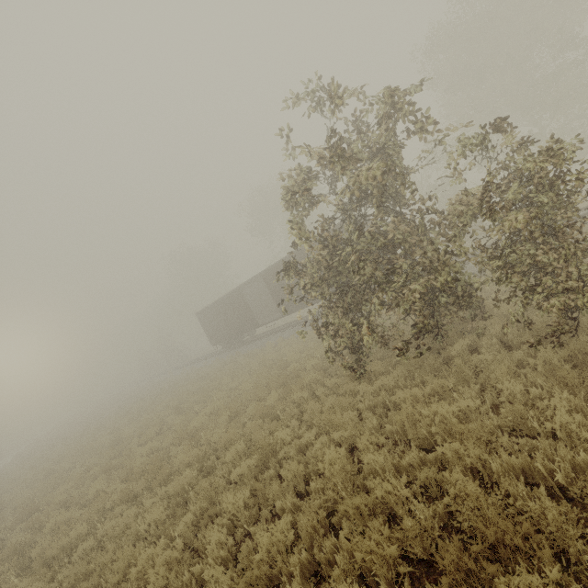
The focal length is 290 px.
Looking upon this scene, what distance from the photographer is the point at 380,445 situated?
17.7 ft

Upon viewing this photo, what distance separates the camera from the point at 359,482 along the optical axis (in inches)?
196

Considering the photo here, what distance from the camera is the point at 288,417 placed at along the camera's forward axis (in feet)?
27.3

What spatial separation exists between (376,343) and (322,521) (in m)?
5.11

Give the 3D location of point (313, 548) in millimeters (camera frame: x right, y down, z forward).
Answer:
(290, 3726, 4312)

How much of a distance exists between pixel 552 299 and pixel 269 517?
6.32m

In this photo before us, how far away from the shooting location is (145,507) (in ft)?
25.4

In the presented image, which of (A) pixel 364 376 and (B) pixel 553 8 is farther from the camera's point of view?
(B) pixel 553 8

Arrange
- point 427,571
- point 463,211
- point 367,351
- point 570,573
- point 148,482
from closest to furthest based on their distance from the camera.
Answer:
point 570,573 < point 427,571 < point 463,211 < point 367,351 < point 148,482

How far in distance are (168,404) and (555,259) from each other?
19.8 metres

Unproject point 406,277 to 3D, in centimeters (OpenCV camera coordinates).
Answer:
(255, -38, 665)

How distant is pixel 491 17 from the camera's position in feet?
65.5

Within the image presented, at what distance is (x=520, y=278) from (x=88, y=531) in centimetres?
1240

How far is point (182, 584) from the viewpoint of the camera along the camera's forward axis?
15.2ft

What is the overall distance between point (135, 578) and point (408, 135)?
10040 millimetres

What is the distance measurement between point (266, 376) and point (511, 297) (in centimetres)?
1053

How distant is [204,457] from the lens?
8648mm

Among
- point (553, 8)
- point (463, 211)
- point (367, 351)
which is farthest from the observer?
point (553, 8)

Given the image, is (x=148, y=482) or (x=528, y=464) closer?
(x=528, y=464)

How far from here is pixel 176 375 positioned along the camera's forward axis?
33656 mm

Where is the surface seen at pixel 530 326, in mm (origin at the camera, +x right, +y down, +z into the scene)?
(4922, 679, 6117)

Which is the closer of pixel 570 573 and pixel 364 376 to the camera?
pixel 570 573
